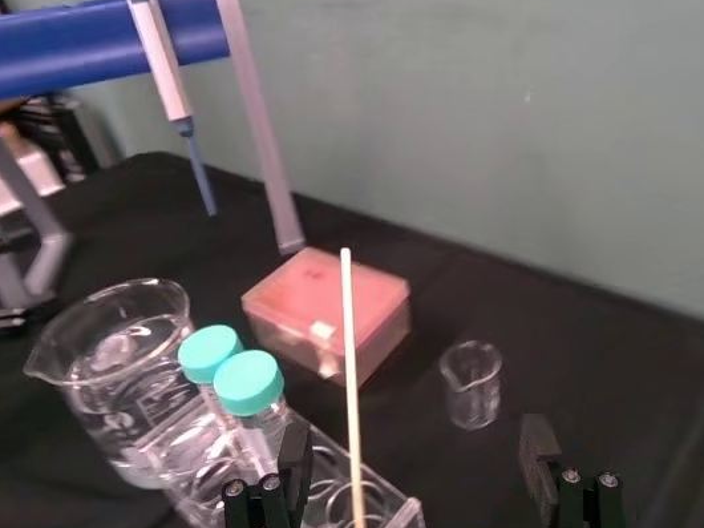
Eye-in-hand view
From the look of it, the spot at pixel <90, 120> is 1613 millimeters from the camera.
From the look of it, the spot at pixel <271, 423> is 284 millimeters from the camera.
From the look of it, the spot at pixel <627, 33> is 579 millimeters from the camera.
